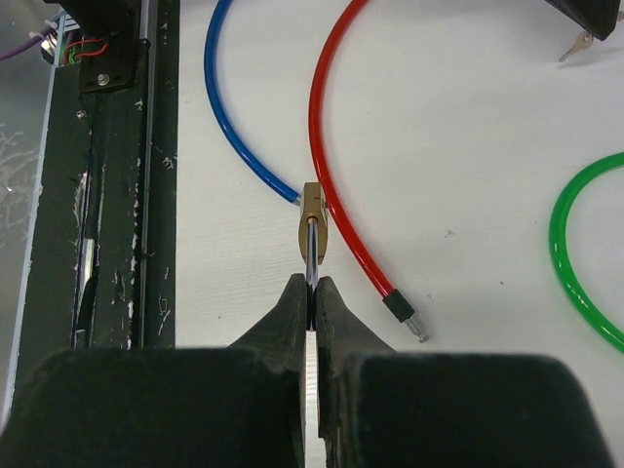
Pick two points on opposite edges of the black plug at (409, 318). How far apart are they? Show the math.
Physical span ~ 4.9 cm
Endpoints: (389, 295), (427, 339)
Span in pixels = sqrt((427 - 389)**2 + (339 - 295)**2) = 58 px
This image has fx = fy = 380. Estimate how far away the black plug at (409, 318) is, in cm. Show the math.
Depth = focal length * physical span / span in pixels = 380 * 4.9 / 58 = 32.1 cm
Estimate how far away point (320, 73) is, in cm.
40.9
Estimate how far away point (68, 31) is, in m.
0.499
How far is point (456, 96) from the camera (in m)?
0.386
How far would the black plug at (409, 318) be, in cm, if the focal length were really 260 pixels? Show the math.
Depth = focal length * physical span / span in pixels = 260 * 4.9 / 58 = 22.0 cm
